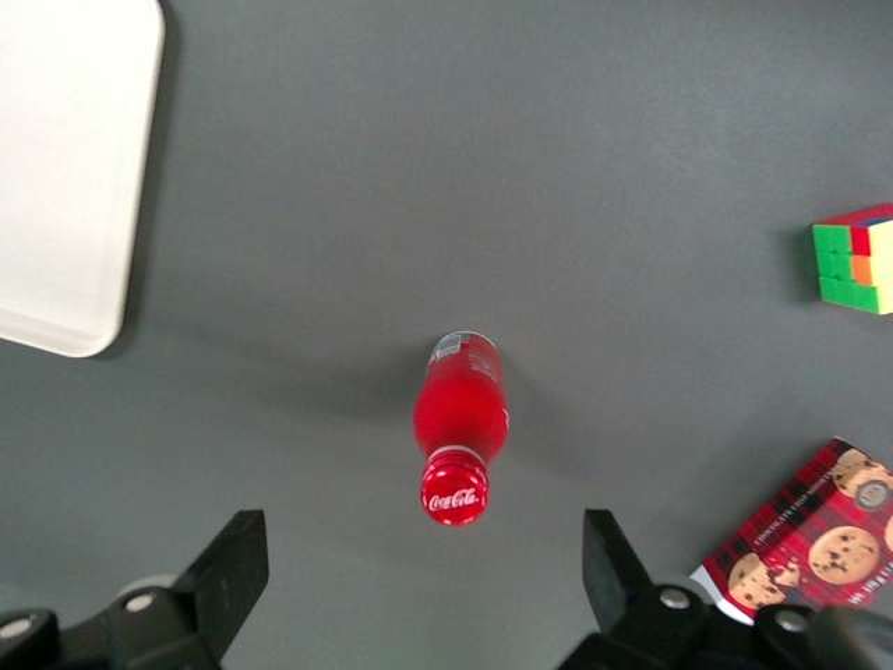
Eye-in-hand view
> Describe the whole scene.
A red Coca-Cola bottle is in the middle of a plain grey surface, between and beyond the two black gripper fingers at the bottom edge. Part of a white tray is at the upper left, and a colourful puzzle cube is at the right edge. Below the cube, at the lower right, is a red and black plaid package with cookies pictured on it, partly hidden by the gripper.
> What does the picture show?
A robot gripper's view of a grey surface holding a red Coca-Cola bottle, a white tray, a puzzle cube and a plaid cookie package.
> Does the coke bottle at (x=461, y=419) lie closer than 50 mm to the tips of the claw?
no
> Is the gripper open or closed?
Open, holding nothing
